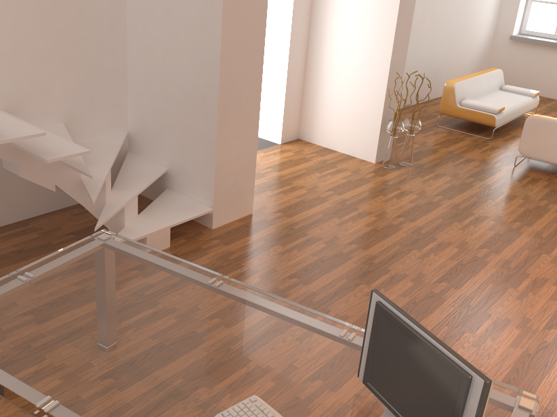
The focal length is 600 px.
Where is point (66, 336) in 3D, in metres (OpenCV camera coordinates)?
(-0.84, 0.50, 2.39)

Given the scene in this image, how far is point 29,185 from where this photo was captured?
483 cm

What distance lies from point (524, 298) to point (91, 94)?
148 inches

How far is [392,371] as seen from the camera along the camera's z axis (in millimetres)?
2041

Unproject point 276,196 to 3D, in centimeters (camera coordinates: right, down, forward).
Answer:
(-2, -11, 577)

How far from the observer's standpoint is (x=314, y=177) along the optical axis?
632 cm

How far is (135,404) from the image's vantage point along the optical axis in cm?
209

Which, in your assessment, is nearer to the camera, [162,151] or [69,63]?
[69,63]

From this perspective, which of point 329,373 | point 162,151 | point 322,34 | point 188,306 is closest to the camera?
point 329,373

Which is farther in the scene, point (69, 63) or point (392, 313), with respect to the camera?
point (69, 63)

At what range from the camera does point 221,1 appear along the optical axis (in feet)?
14.1

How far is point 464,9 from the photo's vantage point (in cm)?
1005

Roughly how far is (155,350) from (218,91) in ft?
8.59

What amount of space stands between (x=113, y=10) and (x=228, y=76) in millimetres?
1193

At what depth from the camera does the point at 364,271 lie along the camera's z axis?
4.59 meters

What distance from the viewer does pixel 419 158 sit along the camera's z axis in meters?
7.19

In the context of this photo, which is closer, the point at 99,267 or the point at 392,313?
the point at 392,313

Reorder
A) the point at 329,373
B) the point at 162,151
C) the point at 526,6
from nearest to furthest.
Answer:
1. the point at 329,373
2. the point at 162,151
3. the point at 526,6

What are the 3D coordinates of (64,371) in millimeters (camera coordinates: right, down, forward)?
(-780, 595, 2203)

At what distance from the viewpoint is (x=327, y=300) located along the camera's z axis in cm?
418

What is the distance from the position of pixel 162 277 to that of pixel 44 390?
84cm

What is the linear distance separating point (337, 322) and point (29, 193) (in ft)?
10.6

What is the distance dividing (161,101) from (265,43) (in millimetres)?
2401
